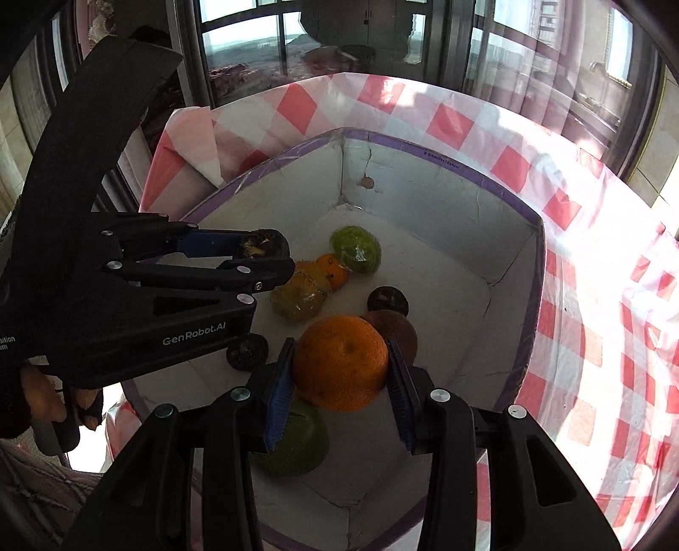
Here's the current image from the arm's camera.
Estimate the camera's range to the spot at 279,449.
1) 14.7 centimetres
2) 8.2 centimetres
1
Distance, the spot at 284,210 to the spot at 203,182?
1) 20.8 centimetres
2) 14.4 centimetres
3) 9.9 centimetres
3
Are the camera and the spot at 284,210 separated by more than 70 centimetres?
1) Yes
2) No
2
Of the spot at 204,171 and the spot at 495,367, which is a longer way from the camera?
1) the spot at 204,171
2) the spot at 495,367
1
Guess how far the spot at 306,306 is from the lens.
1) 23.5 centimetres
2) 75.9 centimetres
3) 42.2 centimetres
1
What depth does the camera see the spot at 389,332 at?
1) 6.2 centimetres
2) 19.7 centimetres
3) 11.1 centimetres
2
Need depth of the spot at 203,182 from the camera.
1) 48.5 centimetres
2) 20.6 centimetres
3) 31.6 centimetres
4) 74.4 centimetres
2
